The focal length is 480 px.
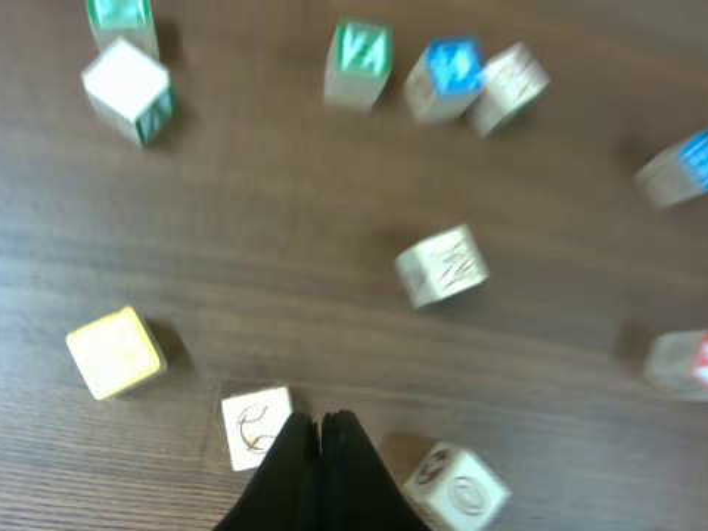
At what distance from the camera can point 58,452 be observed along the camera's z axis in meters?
0.208

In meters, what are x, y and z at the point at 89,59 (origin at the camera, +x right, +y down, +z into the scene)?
(-0.146, -0.113, 0.253)

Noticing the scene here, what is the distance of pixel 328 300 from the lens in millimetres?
257

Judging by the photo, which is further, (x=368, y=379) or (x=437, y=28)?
(x=437, y=28)

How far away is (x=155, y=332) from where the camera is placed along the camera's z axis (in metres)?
0.231

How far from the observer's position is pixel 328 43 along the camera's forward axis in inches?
11.56

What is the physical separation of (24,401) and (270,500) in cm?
20.8

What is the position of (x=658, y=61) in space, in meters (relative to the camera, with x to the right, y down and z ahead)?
(0.222, -0.150, 0.361)

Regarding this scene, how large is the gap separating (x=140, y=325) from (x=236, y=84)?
15.0 centimetres

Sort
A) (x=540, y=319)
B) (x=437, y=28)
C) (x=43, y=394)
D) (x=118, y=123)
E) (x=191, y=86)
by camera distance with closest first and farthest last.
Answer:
(x=43, y=394) < (x=118, y=123) < (x=191, y=86) < (x=540, y=319) < (x=437, y=28)

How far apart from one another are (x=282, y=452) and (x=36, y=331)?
0.656ft

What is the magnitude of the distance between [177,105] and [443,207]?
16.2 cm

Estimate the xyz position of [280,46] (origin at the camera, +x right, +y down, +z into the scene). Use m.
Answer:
(-0.044, -0.132, 0.285)

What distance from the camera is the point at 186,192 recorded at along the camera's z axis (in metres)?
0.250

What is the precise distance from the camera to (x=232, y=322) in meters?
0.241

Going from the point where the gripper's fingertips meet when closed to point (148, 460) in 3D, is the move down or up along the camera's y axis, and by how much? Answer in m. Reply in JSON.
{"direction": "down", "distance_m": 0.057}

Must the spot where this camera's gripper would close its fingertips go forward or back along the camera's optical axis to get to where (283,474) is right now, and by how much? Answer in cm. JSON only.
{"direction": "back", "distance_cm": 2.8}

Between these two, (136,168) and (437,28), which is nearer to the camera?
(136,168)

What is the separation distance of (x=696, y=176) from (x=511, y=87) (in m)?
0.129

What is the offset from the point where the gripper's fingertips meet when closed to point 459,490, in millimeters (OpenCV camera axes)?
(55, 69, 126)

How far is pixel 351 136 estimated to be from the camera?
28.3 centimetres

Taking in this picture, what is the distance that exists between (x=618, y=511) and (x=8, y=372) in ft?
1.062

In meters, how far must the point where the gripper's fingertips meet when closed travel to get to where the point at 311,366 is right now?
0.153

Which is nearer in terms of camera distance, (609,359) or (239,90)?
(239,90)

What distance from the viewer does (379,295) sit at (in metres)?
0.265

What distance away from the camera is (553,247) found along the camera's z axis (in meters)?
0.301

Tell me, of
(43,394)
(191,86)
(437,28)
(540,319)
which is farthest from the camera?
(437,28)
